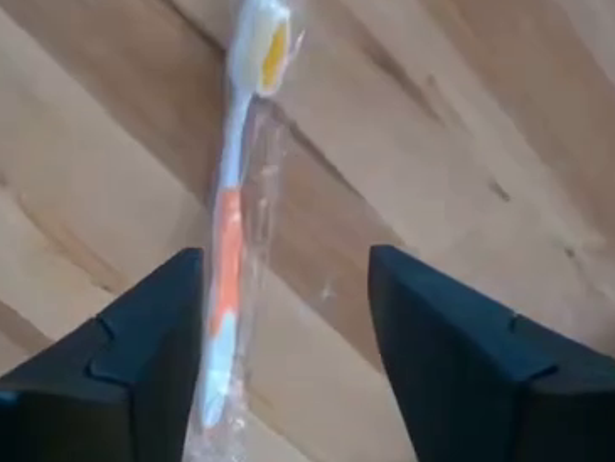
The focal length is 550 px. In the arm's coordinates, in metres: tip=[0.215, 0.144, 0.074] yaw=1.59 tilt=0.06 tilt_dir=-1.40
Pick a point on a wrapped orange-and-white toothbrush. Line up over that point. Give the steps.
Wrapped orange-and-white toothbrush: at (233, 181)
Spot straight below the gripper: (290, 142)
Error right in the picture ~ -0.018 m
Error up in the picture ~ -0.014 m
Picture right, in the arm's axes = (cos(yaw), sin(yaw)) = (cos(1.59), sin(1.59)) = (-0.019, 1.000)
Picture up, in the arm's axes = (-sin(yaw), cos(yaw)) = (-1.000, -0.019)
Move = error right * picture right + error up * picture up = -0.018 * (-0.019, 1.000) + (-0.014) * (-1.000, -0.019) = (0.014, -0.018) m
New position = tip + move = (0.215, 0.144) + (0.014, -0.018) = (0.229, 0.126) m
Distance to move = sqrt(0.014**2 + (-0.018)**2) = 0.023 m
Lined up before moving (within 0.02 m)? 0.023 >= 0.02, so no
